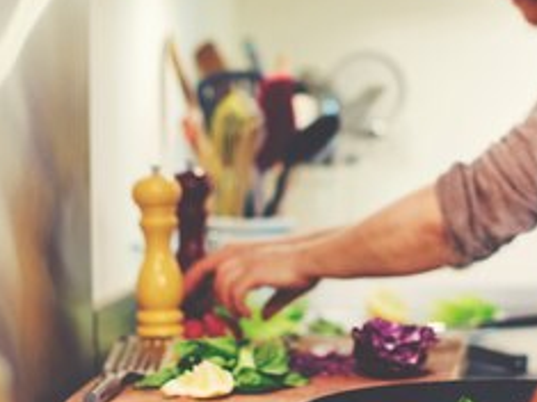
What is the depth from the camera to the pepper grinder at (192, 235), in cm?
218.6
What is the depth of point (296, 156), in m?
3.447
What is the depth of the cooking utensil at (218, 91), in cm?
327.7
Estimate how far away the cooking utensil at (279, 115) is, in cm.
337.7
